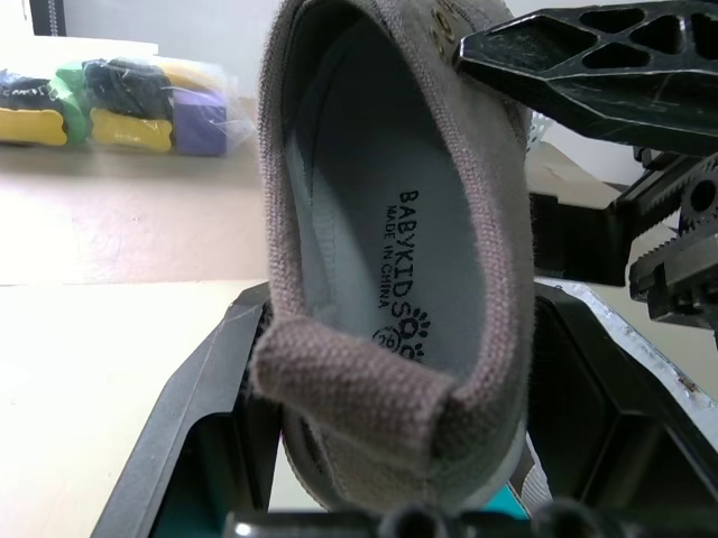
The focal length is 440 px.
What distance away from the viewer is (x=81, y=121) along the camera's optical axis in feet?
1.156

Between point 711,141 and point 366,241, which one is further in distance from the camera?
point 366,241

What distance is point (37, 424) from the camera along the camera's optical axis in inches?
7.26

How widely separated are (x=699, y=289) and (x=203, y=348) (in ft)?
0.350

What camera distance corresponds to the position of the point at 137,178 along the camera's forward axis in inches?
14.32

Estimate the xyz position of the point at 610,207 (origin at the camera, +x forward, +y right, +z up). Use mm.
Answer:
(149, 86, 22)

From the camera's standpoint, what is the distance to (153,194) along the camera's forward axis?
35.2 centimetres

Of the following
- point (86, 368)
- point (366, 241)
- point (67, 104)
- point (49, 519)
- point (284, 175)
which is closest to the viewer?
point (284, 175)

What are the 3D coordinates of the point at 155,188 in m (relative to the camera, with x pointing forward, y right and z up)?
(0.359, -0.166, 0.067)

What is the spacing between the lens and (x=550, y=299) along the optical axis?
80 mm

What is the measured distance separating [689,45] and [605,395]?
0.058m

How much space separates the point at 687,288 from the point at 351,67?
0.093 metres

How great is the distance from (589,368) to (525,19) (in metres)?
0.061

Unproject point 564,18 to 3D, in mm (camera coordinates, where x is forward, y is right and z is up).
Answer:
(76, 36, 44)

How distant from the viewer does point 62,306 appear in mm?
238

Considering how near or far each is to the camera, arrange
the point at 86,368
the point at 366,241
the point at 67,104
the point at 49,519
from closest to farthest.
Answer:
the point at 366,241 → the point at 49,519 → the point at 86,368 → the point at 67,104

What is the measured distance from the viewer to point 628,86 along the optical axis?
0.070m

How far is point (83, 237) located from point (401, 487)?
0.296m

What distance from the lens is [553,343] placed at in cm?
7.2

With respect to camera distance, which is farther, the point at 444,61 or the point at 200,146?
the point at 200,146

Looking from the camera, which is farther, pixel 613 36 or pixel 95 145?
pixel 95 145

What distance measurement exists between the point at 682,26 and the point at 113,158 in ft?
1.341

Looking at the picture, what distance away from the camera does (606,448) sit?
6.2cm
